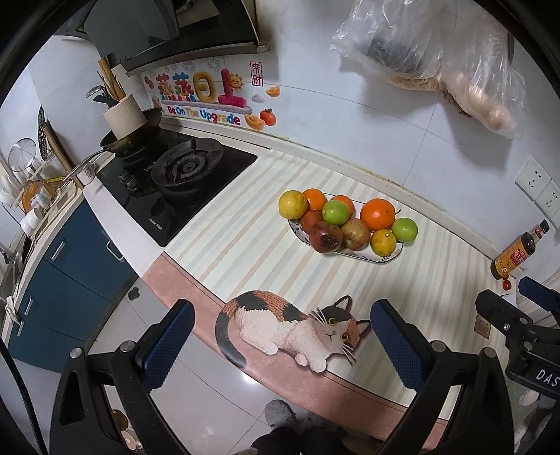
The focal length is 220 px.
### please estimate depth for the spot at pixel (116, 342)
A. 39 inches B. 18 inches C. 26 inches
A.

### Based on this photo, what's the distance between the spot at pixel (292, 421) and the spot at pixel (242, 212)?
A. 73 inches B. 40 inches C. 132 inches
B.

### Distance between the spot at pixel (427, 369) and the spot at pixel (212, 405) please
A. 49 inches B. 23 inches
A.

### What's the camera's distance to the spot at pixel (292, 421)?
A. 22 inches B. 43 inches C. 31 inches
C.

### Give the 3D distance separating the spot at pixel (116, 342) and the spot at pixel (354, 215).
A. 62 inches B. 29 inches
A.

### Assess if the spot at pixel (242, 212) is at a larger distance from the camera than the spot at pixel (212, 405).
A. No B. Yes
A.

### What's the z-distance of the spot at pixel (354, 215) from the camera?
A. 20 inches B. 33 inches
A.

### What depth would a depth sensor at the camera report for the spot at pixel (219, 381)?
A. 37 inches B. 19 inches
A.

